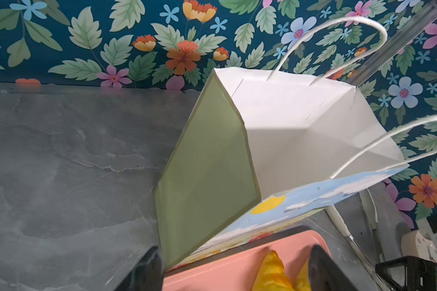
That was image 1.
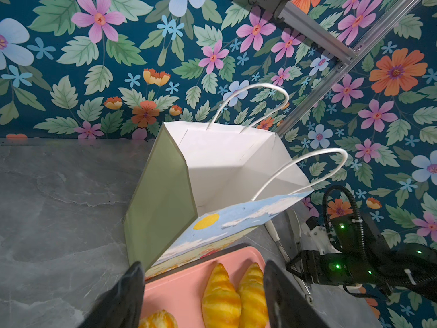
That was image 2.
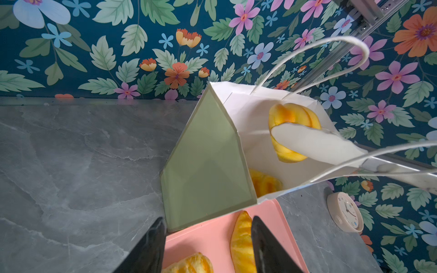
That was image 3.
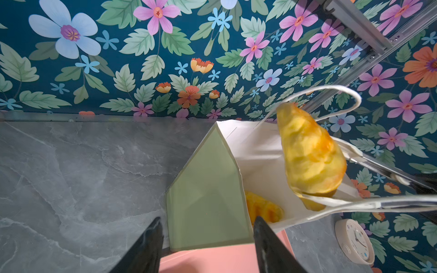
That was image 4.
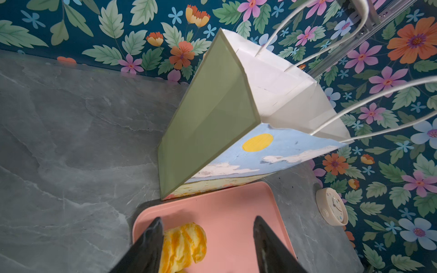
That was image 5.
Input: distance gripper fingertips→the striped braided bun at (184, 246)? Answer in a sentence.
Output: Distance from the claw tips to the striped braided bun at (184, 246) is estimated at 19.7 cm.
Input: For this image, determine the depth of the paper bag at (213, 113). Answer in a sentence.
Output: From the look of it, the paper bag at (213, 113) is 16.5 cm from the camera.
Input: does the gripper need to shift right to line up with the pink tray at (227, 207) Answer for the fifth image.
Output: Yes
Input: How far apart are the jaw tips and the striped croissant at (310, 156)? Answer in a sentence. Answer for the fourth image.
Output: From the end effector fingertips to the striped croissant at (310, 156) it is 12.1 cm.
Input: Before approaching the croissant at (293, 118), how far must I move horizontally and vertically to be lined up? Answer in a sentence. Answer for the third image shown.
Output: To line the gripper up with the croissant at (293, 118), it should move 9.9 cm to the right and 2.8 cm up.
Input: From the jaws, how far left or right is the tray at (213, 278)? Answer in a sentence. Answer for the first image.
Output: I need to move sideways to line up with the tray at (213, 278), and the move is 3.3 cm to the left.
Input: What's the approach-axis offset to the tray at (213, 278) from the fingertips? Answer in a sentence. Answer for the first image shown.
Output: Along where the gripper points, the separation between its tips and the tray at (213, 278) is 15.8 cm.
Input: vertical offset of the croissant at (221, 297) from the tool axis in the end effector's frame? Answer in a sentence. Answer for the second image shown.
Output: In the wrist view, the vertical jog that puts the tool tip in line with the croissant at (221, 297) is 28.1 cm down.
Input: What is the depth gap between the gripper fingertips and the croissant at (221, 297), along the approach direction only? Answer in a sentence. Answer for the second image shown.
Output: The forward offset of the croissant at (221, 297) from the gripper's fingertips along the gripper's pointing direction is 15.0 cm.
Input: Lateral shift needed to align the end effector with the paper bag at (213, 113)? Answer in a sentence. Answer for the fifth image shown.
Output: To line the gripper up with the paper bag at (213, 113), it needs to move 0.6 cm to the right.
